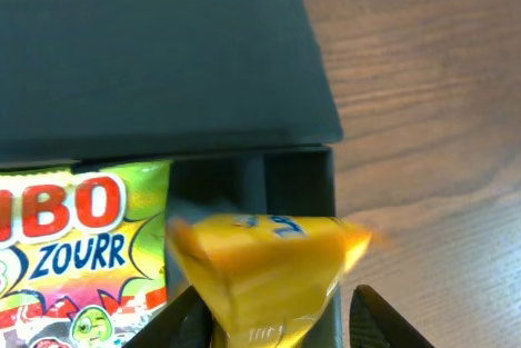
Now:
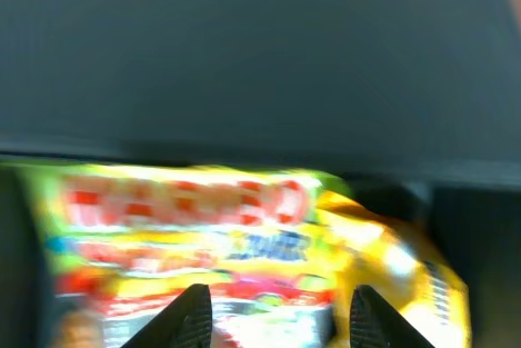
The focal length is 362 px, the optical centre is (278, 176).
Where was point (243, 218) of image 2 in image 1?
[39, 228]
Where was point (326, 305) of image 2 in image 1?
[156, 306]
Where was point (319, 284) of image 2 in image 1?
[144, 285]
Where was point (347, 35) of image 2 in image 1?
[78, 3]
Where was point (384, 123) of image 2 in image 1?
[120, 99]
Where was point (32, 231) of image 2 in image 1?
out of view
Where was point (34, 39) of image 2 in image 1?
out of view
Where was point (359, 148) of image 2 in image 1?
[85, 130]
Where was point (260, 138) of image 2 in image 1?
out of view
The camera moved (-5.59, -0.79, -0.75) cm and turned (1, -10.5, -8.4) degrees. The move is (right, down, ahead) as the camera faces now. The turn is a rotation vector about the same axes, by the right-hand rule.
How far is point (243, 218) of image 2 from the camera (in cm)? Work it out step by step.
Match in image 1: (39, 228)
Lens distortion: small
Without the rotation = (39, 228) rotated by (-1, 10.5, 8.4) degrees = (120, 202)
Shift in x = 120 - 243 = -123 px
Pixels from centre = 120 - 278 = -158 px
Depth = (focal length * move right - pixels from centre * move ahead) / shift = (362 * (-5.59) - (-158) * (-0.75)) / (-123) = (-2023.58 - 118.5) / (-123) = -2142.08 / (-123) = 17.4 cm
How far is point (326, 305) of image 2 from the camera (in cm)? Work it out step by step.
Match in image 1: (156, 306)
Lens distortion: small
Without the rotation = (156, 306) rotated by (-1, 10.5, 8.4) degrees = (209, 293)
Shift in x = 209 - 326 = -117 px
Pixels from centre = 209 - 278 = -69 px
Depth = (focal length * move right - pixels from centre * move ahead) / shift = (362 * (-5.59) - (-69) * (-0.75)) / (-117) = (-2023.58 - 51.75) / (-117) = -2075.33 / (-117) = 17.7 cm
